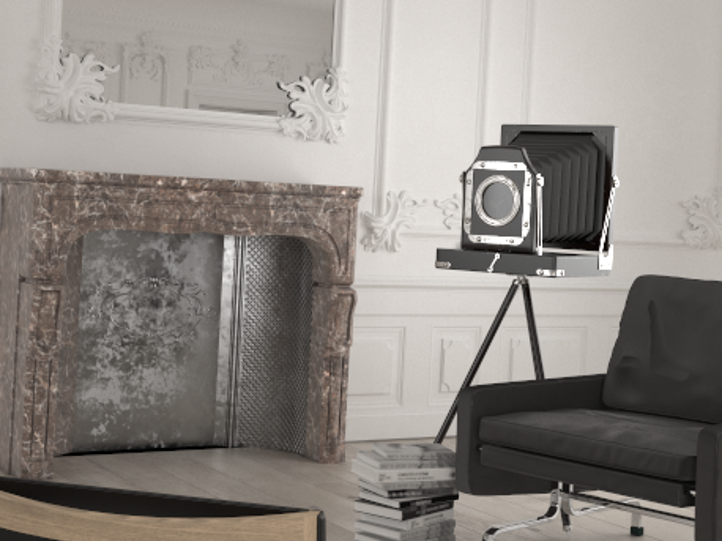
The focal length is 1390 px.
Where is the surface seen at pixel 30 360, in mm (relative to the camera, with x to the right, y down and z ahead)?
(-1312, 355, 5587)

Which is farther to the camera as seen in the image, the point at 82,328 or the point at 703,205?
the point at 703,205

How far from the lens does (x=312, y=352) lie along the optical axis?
6.35 m

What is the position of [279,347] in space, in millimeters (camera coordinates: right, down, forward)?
(-378, 358, 6530)

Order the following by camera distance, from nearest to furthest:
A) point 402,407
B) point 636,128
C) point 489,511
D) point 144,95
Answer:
point 489,511 → point 144,95 → point 402,407 → point 636,128

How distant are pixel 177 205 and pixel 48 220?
0.55 m

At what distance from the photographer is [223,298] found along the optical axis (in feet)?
21.6

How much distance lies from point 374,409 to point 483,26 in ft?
6.64

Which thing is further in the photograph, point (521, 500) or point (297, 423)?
point (297, 423)

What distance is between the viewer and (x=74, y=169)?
6077 mm

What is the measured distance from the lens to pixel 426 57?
22.8ft

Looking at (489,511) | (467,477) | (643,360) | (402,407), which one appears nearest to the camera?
(467,477)

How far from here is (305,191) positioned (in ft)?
20.0

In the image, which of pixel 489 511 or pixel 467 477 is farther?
pixel 489 511

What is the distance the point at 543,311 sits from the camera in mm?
7391

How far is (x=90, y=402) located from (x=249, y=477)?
0.89 m

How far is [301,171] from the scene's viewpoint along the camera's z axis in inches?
261

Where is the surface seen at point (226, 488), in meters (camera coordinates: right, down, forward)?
(-0.54, 0.87, 5.65)

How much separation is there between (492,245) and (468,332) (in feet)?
6.66

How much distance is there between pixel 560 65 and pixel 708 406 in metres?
3.09

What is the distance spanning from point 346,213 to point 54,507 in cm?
442

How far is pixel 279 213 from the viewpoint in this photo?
607cm

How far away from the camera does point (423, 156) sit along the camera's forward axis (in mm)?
6974
